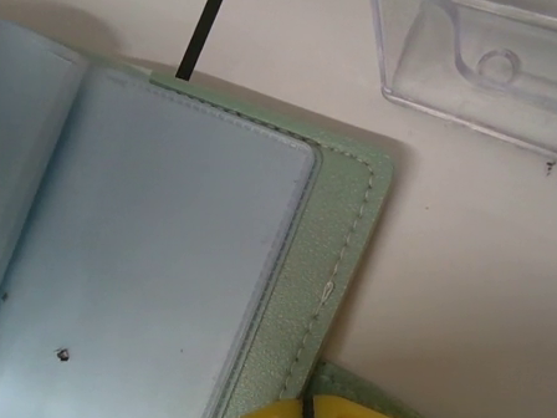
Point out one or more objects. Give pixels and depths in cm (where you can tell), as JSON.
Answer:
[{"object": "card holder", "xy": [188, 264], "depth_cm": 10.0}, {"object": "clear plastic box", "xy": [536, 40]}]

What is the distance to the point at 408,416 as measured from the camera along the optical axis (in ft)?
0.28

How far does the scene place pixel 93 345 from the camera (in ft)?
0.34

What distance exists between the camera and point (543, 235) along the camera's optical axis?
8.5cm

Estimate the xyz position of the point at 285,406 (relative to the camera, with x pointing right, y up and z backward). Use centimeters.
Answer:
(0.1, -3.4, -8.3)

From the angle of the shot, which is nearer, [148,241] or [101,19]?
[148,241]

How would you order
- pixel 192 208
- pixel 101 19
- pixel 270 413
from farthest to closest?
pixel 101 19 → pixel 192 208 → pixel 270 413

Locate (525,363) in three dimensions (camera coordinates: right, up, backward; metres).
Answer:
(0.043, -0.027, -0.082)

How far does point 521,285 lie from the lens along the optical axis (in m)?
0.09

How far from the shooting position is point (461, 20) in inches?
3.78

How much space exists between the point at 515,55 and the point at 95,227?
9.2 centimetres

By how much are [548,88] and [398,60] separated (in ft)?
0.09

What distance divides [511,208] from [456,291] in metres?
0.02

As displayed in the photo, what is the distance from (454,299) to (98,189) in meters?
0.08

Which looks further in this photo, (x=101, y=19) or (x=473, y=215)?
(x=101, y=19)

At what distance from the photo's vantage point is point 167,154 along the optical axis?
0.11 meters

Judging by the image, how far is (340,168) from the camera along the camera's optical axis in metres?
0.10

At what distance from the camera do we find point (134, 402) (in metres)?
0.10
